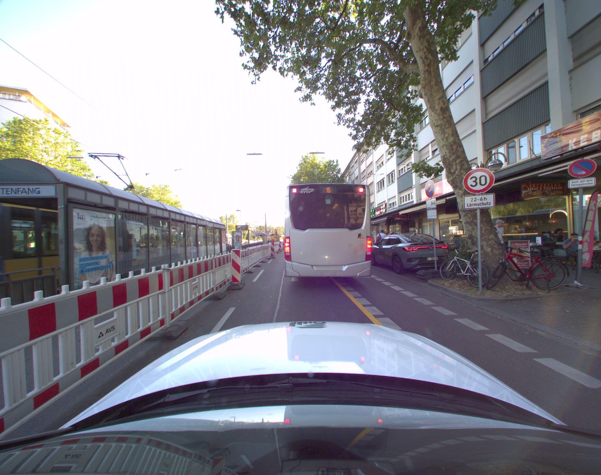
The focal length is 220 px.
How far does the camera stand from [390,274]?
911cm

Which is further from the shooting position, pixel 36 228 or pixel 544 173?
pixel 544 173

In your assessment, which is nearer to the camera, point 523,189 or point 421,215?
point 523,189

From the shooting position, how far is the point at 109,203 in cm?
571

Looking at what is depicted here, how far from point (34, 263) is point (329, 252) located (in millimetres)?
7834

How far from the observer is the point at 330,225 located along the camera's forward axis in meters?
6.36

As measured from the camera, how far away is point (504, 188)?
1064 centimetres

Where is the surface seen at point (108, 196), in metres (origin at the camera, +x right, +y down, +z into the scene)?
(-4.95, -0.99, 5.68)

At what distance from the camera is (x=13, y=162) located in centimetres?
450

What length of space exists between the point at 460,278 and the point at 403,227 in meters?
17.1

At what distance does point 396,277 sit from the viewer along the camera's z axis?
8502 mm

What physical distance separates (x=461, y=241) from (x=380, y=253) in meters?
4.11

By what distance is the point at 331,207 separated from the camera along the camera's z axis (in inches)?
250

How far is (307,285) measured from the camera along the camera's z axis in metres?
6.36

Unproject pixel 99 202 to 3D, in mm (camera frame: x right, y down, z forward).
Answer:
(-4947, -810, 5424)

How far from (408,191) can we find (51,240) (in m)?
22.7

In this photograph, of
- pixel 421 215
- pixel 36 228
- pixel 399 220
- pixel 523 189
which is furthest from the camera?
pixel 399 220

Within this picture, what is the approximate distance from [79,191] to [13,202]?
5.29ft

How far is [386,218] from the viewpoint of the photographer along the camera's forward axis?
25811 mm

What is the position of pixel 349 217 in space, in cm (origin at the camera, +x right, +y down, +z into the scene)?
(127, -53, 638)

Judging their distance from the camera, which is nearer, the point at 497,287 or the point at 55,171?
the point at 55,171

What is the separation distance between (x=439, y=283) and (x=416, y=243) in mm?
2178

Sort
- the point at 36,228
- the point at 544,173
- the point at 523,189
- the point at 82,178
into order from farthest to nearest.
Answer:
1. the point at 523,189
2. the point at 544,173
3. the point at 36,228
4. the point at 82,178
